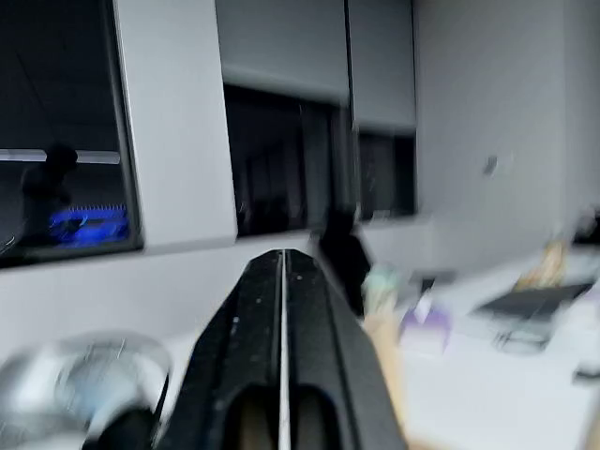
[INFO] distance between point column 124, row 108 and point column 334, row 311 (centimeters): 139.7
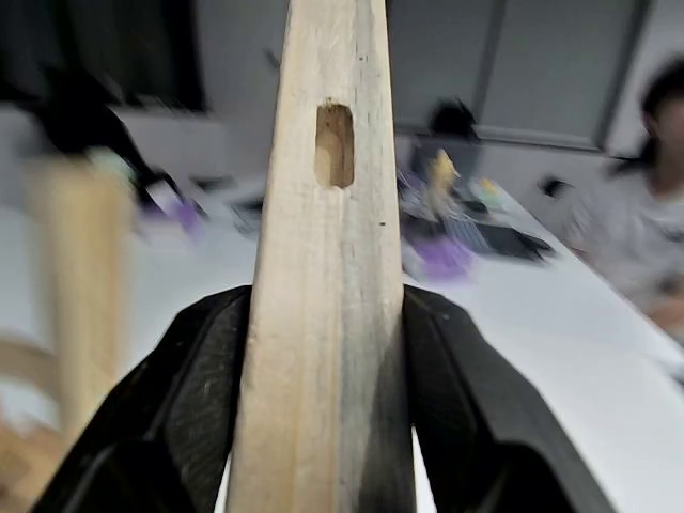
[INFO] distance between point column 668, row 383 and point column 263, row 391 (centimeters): 49.7
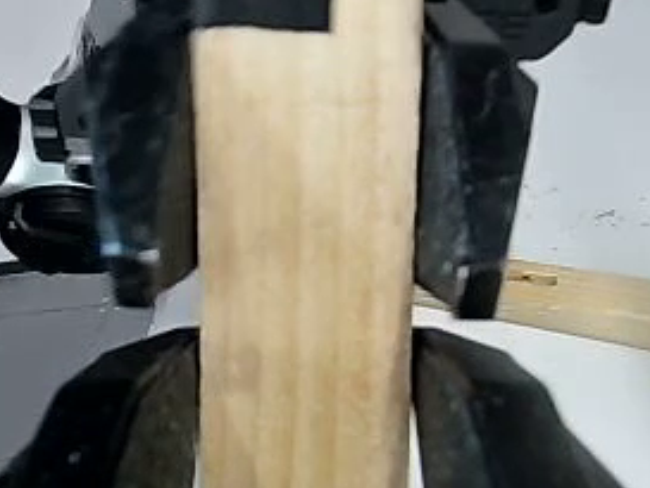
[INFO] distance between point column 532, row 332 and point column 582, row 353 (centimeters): 2.9
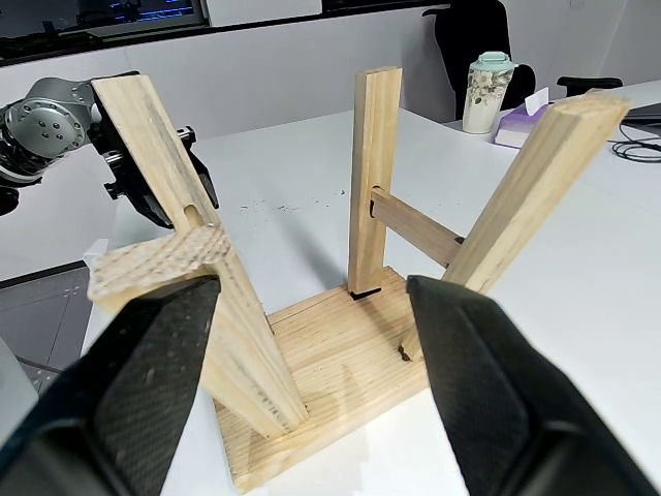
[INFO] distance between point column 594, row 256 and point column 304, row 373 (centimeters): 36.9
